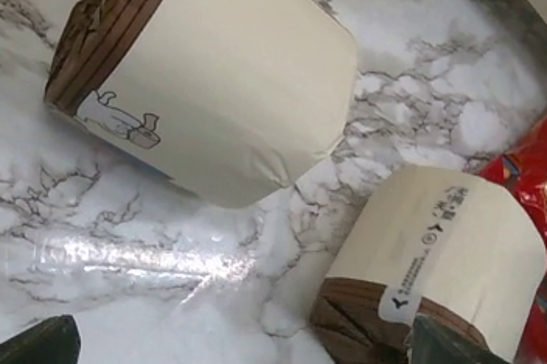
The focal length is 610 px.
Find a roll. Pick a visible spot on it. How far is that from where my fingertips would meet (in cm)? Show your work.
Where the fingertips would meet: pixel (240, 334), depth ≈ 14.9 cm
Roll: pixel (443, 246), depth ≈ 33.3 cm
Forward = object depth − fingertip depth = 33.3 − 14.9 = 18.4 cm
Right of the fingertips ≈ 10.3 cm
Down from the fingertips ≈ -2.5 cm
Distance = √(forward² + right² + down²) = √(18.4² + 10.3² + (-2.5)²) = 21.2 cm
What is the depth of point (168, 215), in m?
0.343
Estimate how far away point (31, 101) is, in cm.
30.6
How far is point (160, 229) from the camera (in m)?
0.339
